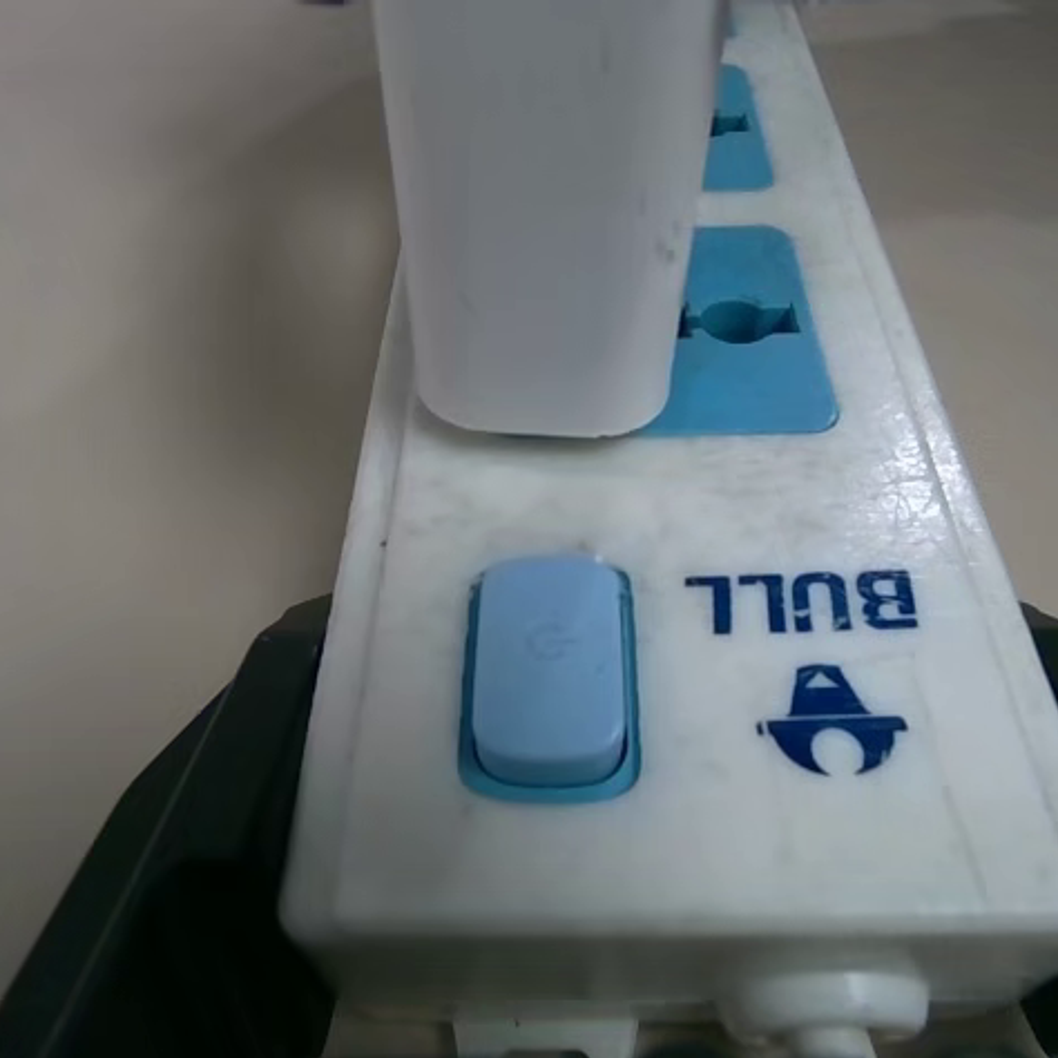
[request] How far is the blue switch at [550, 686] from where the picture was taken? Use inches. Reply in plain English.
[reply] The depth of the blue switch at [550, 686] is 2.5 in.
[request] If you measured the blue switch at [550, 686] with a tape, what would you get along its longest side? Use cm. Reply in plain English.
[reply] The real-world length of the blue switch at [550, 686] comes to approximately 1.9 cm.
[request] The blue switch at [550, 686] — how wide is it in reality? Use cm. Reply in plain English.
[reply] To fit around the blue switch at [550, 686], the fingers should spread 1.3 cm.
